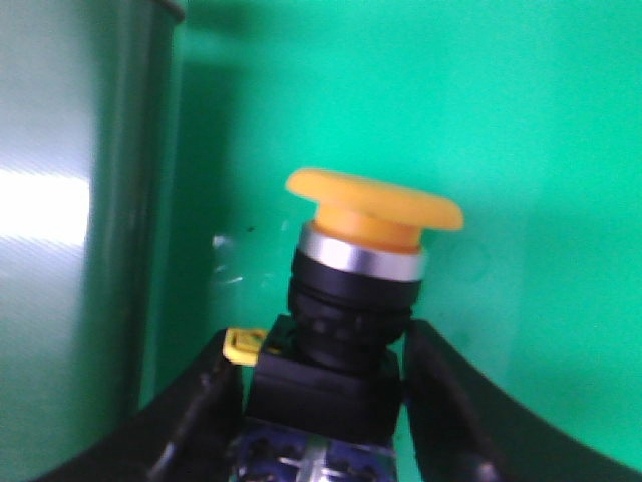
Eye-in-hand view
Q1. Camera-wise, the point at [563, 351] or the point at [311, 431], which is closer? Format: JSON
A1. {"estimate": "point at [311, 431]"}

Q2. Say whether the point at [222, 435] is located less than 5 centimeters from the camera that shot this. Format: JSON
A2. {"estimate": false}

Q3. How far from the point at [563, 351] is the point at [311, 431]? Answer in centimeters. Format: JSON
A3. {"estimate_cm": 13.5}

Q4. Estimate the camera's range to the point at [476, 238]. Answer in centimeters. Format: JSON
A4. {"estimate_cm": 18.6}

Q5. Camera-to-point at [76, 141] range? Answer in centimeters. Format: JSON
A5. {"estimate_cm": 10.4}

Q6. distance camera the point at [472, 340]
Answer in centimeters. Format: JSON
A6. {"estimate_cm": 18.6}

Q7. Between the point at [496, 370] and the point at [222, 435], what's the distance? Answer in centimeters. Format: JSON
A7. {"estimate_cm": 14.3}

